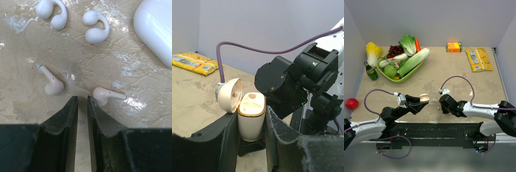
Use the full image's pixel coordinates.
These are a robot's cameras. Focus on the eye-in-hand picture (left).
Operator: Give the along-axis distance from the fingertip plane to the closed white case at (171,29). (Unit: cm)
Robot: 1.7 cm
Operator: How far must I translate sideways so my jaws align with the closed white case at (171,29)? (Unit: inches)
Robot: 2.6 in right
